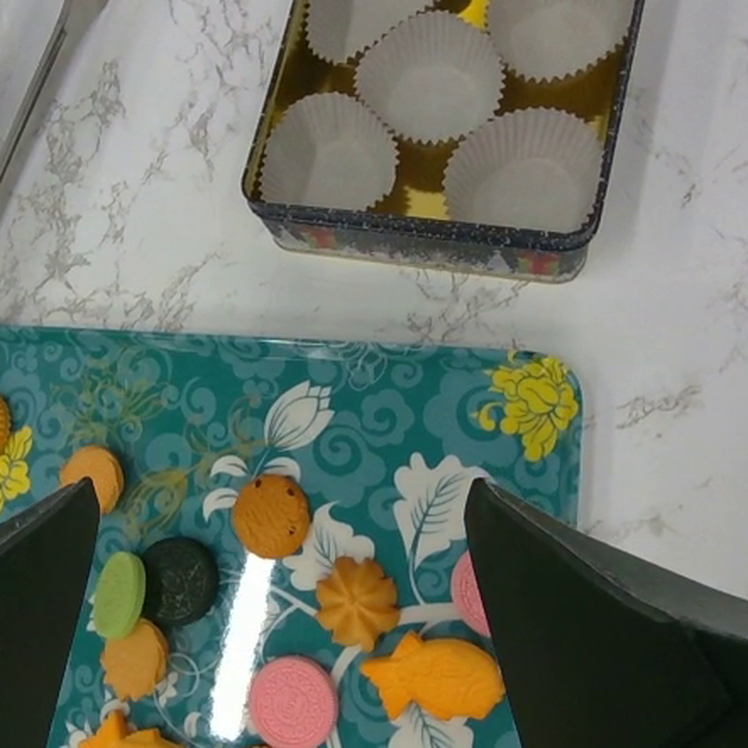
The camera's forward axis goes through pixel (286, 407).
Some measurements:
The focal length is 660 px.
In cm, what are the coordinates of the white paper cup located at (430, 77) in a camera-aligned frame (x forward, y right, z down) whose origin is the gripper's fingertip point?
(20.7, 8.0, -20.0)

